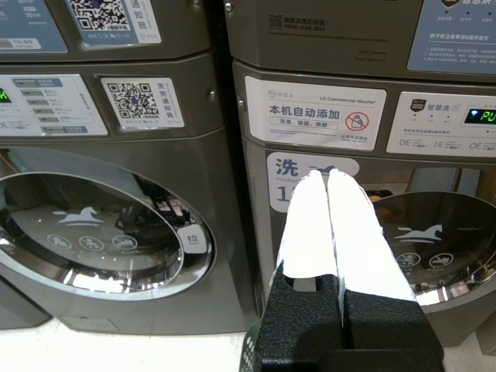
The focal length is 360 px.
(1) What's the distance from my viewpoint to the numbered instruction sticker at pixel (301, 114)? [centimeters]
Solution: ~50.3 centimeters
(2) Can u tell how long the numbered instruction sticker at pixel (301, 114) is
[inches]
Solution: ~7.4 inches
